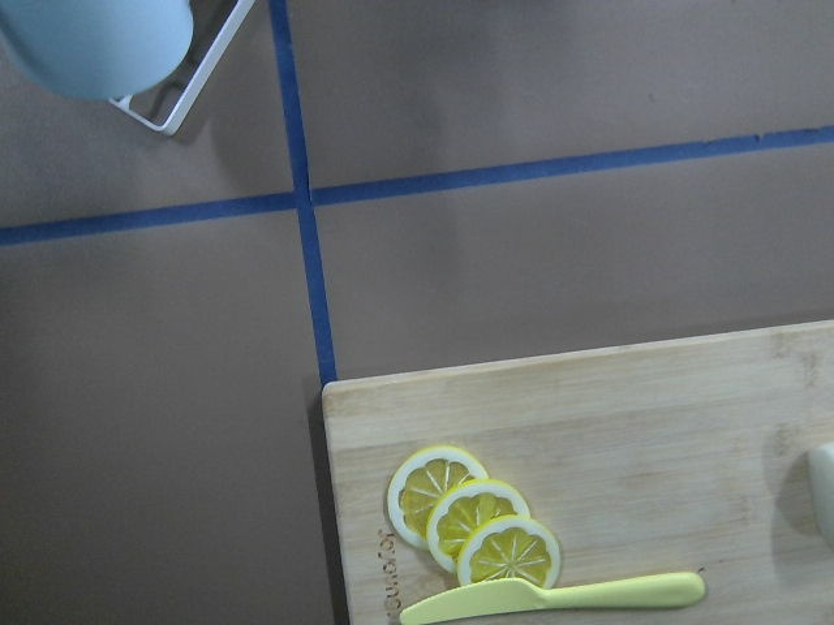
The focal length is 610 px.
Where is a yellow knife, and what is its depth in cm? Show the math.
Position in the image: (670, 589)
Edge pixels: (415, 604), (703, 585)
Apparent size = sqrt((703 - 415)^2 + (604 - 585)^2) = 289 px
Real size ≈ 16.6 cm
Depth = focal length * real size / apparent size = 610 * 16.6 / 289 = 35.0 cm
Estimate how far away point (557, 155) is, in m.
0.349
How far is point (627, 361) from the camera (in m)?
0.341
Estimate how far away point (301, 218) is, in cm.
34.5
